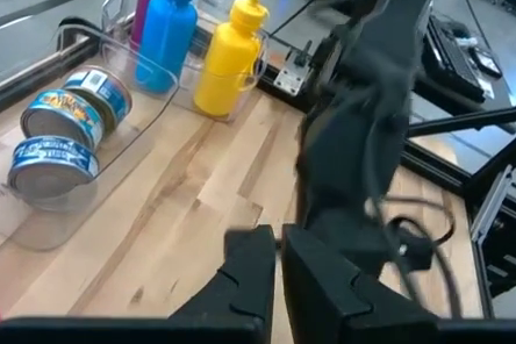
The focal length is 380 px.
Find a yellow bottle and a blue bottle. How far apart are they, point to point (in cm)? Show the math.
Yellow bottle: at (233, 54), depth ~ 54.6 cm
Blue bottle: at (170, 22), depth ~ 52.8 cm
Offset in the image plane ~ 9.6 cm
Depth offset = 54.6 - 52.8 = 1.8 cm
Distance = sqrt(offset in the image plane**2 + depth offset**2) = sqrt(9.6**2 + 1.8**2) = 9.8 cm
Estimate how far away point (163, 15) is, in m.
0.525
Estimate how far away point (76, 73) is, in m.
0.461
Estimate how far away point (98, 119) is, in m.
0.437
